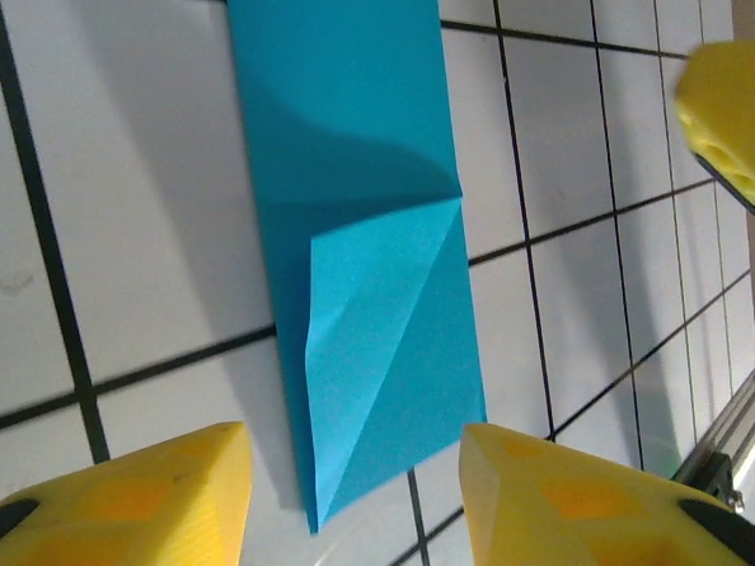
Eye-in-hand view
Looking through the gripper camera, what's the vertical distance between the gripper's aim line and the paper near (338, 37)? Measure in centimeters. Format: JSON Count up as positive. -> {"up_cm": 6.5}
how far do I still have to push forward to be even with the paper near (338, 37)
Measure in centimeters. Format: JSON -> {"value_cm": 12.0}
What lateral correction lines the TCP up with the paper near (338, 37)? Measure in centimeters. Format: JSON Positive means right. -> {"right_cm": -0.5}
